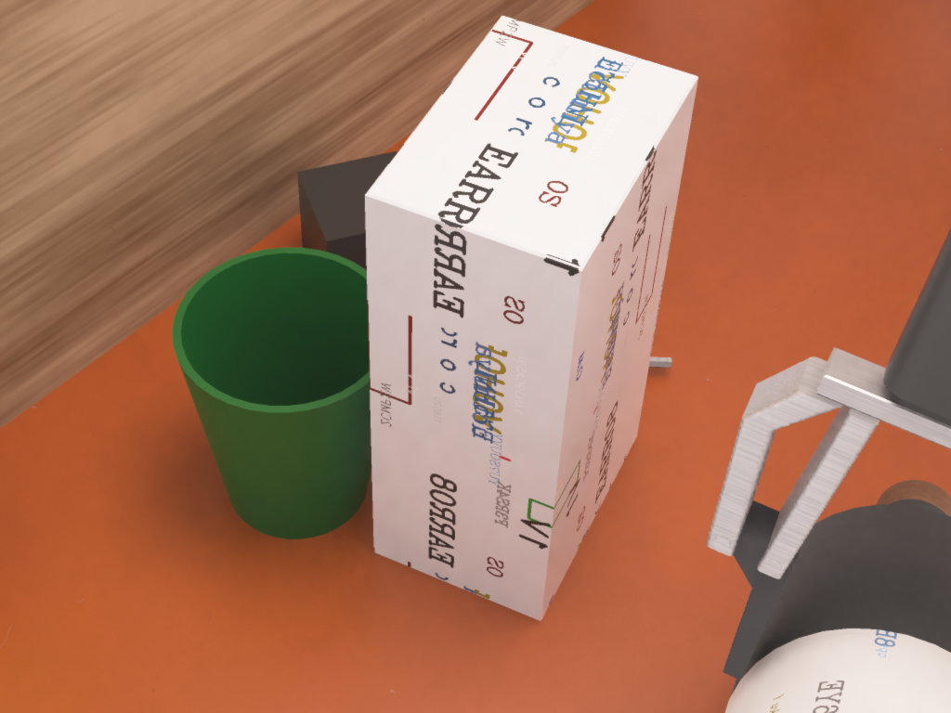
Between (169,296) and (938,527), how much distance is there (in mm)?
336

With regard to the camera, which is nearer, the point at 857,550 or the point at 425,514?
the point at 857,550

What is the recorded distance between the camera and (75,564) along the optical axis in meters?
0.600

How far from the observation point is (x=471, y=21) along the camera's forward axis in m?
0.757

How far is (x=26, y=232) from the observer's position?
0.594 m

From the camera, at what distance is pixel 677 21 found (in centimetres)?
83.0

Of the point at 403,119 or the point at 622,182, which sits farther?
the point at 403,119

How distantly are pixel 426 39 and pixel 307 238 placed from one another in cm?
11.3

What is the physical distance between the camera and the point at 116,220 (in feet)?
2.068

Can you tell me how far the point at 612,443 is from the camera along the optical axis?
0.600 metres

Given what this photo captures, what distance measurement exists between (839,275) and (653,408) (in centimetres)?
11.8

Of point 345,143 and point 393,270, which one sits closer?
point 393,270

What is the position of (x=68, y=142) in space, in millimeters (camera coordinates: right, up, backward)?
(-147, 77, -586)

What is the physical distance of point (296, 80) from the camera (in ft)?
2.212

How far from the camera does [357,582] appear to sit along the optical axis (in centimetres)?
59.9

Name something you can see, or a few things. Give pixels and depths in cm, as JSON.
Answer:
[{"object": "cup", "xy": [282, 356], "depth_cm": 61.7}]

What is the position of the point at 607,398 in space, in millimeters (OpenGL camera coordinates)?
(46, -15, -559)

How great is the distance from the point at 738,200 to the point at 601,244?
293 millimetres
